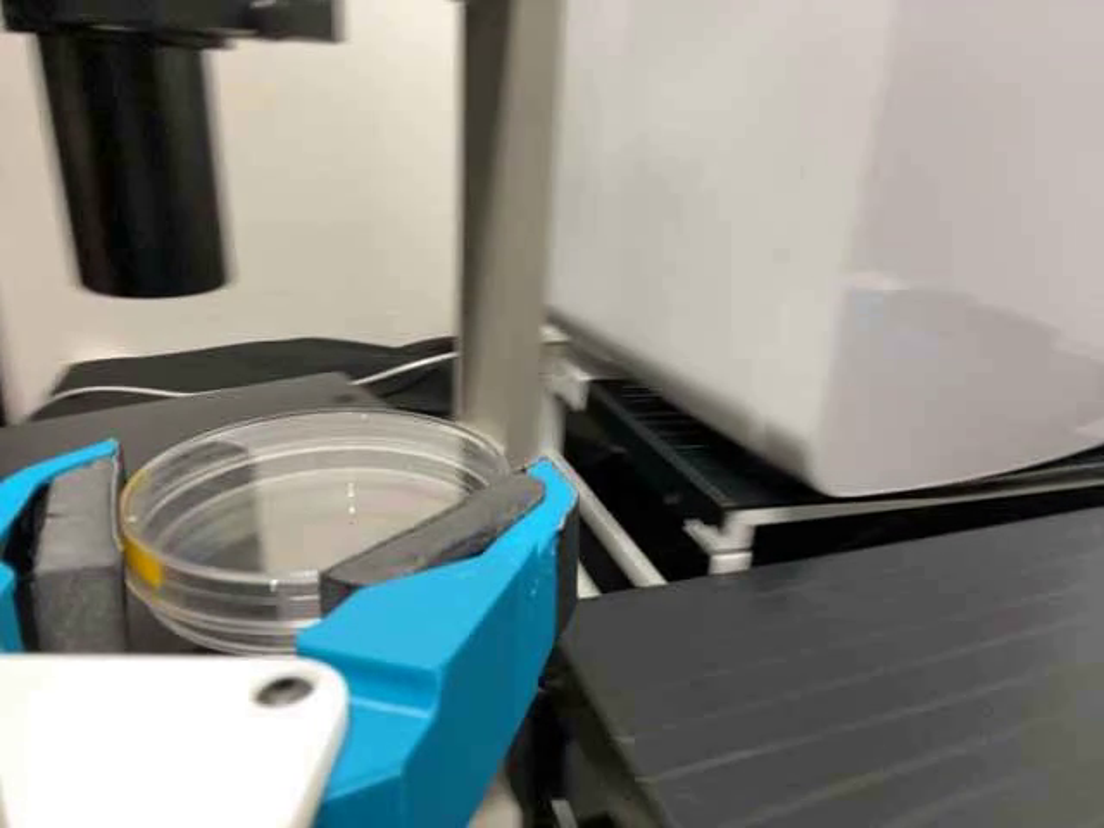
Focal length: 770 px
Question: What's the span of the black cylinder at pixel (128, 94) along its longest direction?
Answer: 7.3 cm end to end.

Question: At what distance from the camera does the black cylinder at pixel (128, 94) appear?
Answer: Estimated at 21.4 cm.

